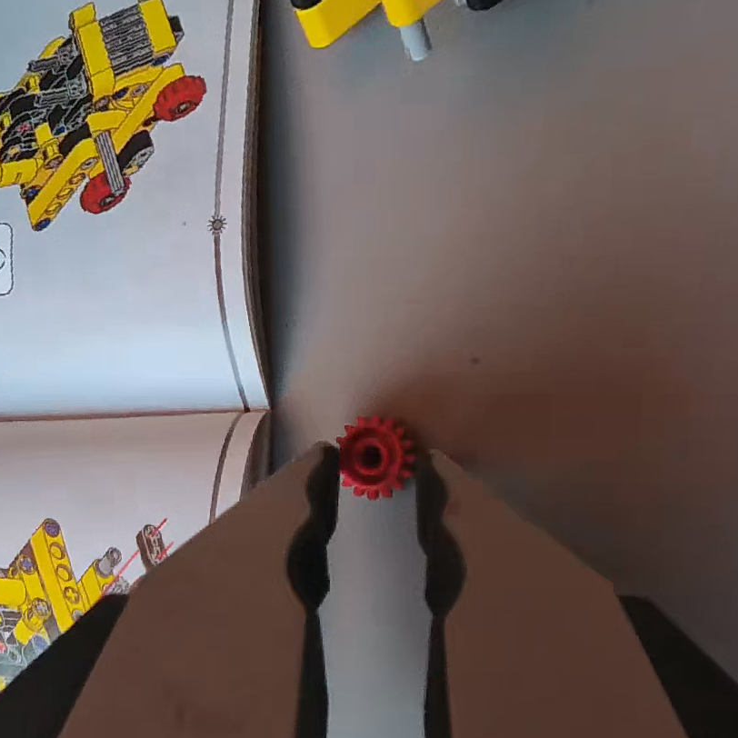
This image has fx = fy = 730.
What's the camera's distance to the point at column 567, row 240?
Close to 15.5 centimetres.

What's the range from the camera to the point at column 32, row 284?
17.4 centimetres or so.

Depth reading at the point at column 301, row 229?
The camera is 17.3 centimetres from the point at column 301, row 229.

